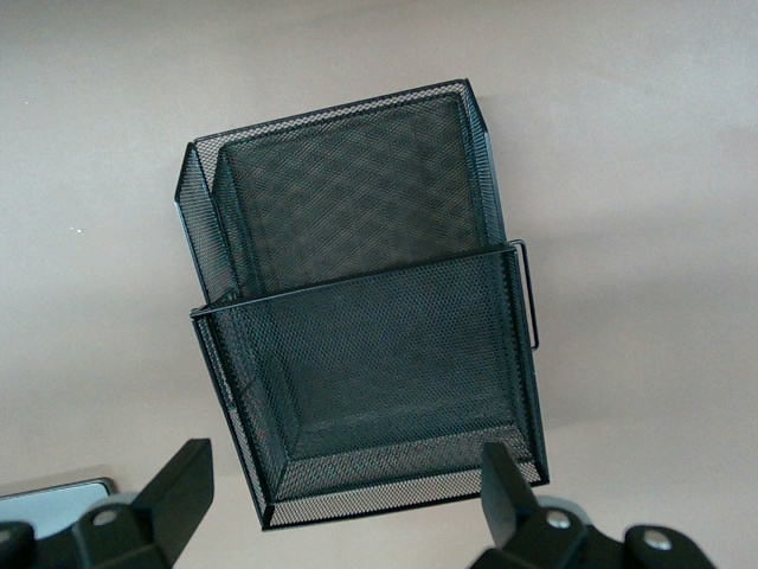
fingers to the organizer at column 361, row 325 forward along the gripper's pointing direction (millimeters)	333
